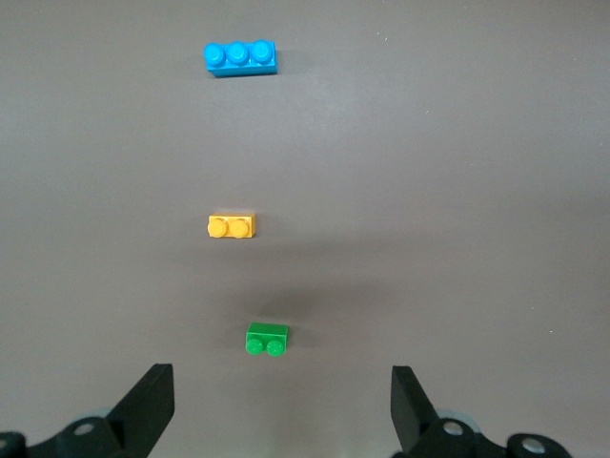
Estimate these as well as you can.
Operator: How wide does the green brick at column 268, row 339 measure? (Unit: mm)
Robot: 45mm
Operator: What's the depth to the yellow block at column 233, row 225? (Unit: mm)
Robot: 534mm
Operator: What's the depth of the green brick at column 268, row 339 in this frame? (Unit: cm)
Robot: 57.1cm
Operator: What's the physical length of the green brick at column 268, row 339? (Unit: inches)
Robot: 2.6in
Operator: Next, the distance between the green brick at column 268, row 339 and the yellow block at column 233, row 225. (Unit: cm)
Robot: 18.5cm
